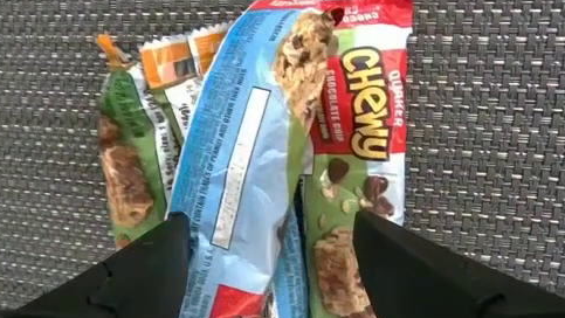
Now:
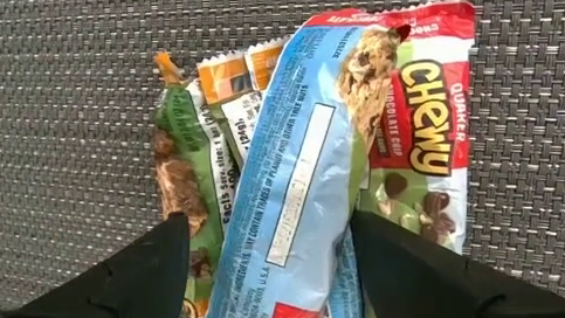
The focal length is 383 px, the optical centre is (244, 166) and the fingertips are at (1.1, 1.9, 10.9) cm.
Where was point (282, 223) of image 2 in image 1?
[224, 206]
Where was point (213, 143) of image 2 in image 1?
[158, 128]
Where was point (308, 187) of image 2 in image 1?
[246, 171]
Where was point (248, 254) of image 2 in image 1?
[194, 237]
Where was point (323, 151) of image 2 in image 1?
[259, 134]
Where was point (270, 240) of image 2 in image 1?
[213, 224]
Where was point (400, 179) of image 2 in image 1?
[342, 164]
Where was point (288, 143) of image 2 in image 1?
[227, 127]
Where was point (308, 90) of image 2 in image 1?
[246, 74]
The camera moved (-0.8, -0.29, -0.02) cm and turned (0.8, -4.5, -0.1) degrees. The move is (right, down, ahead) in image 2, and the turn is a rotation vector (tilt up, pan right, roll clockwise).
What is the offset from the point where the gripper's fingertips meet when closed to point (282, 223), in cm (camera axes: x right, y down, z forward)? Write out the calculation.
In image 1: (224, 206)
Lens distortion: small
Without the rotation = (224, 206) rotated by (-0.8, 4.5, 0.1) degrees = (254, 211)
Parallax in x = 254 - 282 = -28 px
Pixels from centre = 254 - 244 = 10 px
Depth = (focal length * move right - pixels from centre * move ahead) / parallax = (383 * (-0.8) - 10 * (-0.02)) / (-28) = (-306.4 - (-0.2)) / (-28) = -306.2 / (-28) = 10.9 cm
Right of the camera = (x - centre x) * depth / focal length = (282 - 244) * 10.9 / 383 = 1.1 cm
Down from the camera = (y - centre y) * depth / focal length = (223 - 166) * 10.9 / 383 = 1.6 cm
Offset = (right, down, depth) - fingertips = (1.1, 1.6, 10.9) - (1.1, 1.9, 10.9) = (0.0, -0.3, 0.0) cm
If I closed now, would that point be between the fingertips? yes
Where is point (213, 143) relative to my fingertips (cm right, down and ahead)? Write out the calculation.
In image 1: (158, 128)
Lens distortion: small
Without the rotation = (158, 128) rotated by (-0.8, 4.5, 0.1) degrees = (189, 134)
Parallax in x = 189 - 213 = -24 px
Pixels from centre = 189 - 244 = -55 px
Depth = (focal length * move right - pixels from centre * move ahead) / parallax = (383 * (-0.8) - (-55) * (-0.02)) / (-24) = (-306.4 - 1.1) / (-24) = -307.5 / (-24) = 12.8 cm
Right of the camera = (x - centre x) * depth / focal length = (213 - 244) * 12.8 / 383 = -1.0 cm
Down from the camera = (y - centre y) * depth / focal length = (143 - 166) * 12.8 / 383 = -0.8 cm
Offset = (right, down, depth) - fingertips = (-1.0, -0.8, 12.8) - (1.1, 1.9, 10.9) = (-2.1, -2.7, 1.9) cm
If I closed now, would that point be between the fingertips? no
